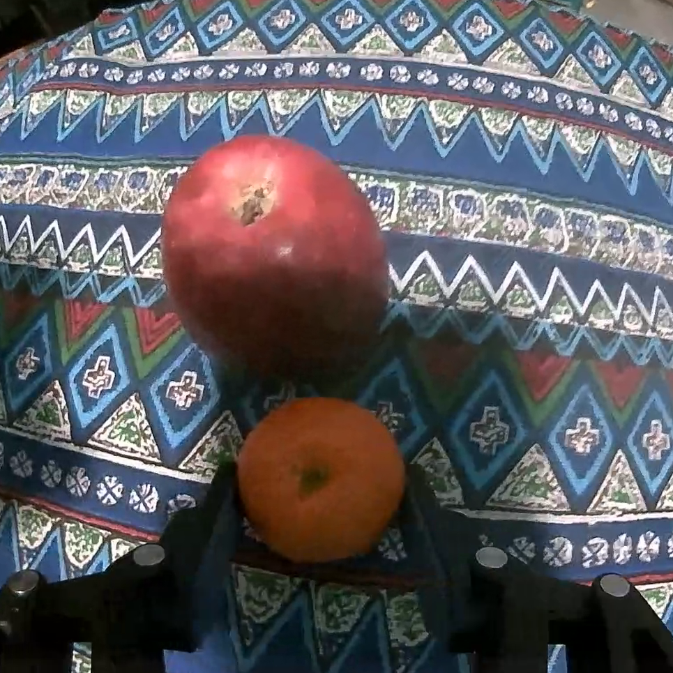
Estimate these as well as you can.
The big red pomegranate at (275, 252): how wide?
6.1 cm

camera to the small round orange fruit at (320, 479) distance pls
9.4 cm

Seen from the camera, which is farther off, the big red pomegranate at (275, 252) or the patterned blue tablecloth at (616, 336)?
The patterned blue tablecloth

